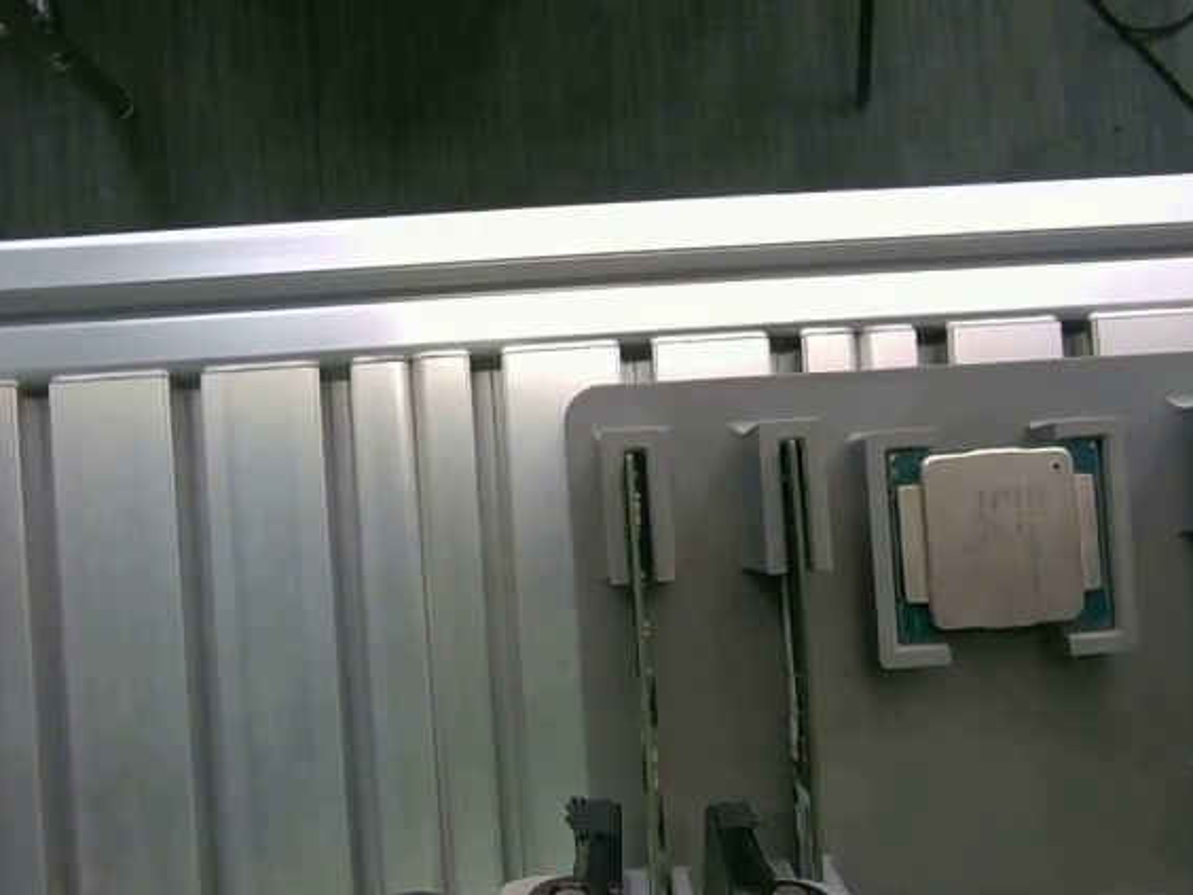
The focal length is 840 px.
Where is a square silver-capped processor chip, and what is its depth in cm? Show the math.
Position in the image: (1001, 517)
Endpoints: (996, 448), (1009, 628)
Span in pixels = sqrt((1009 - 996)^2 + (628 - 448)^2) = 180 px
True span: about 4.4 cm
Distance from the camera = focal length * true span / span in pixels = 840 * 4.4 / 180 = 20.5 cm
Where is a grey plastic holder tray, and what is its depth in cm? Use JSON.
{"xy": [1007, 777], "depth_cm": 21.3}
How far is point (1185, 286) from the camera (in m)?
0.23
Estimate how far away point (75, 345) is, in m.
0.22
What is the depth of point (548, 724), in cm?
21.6
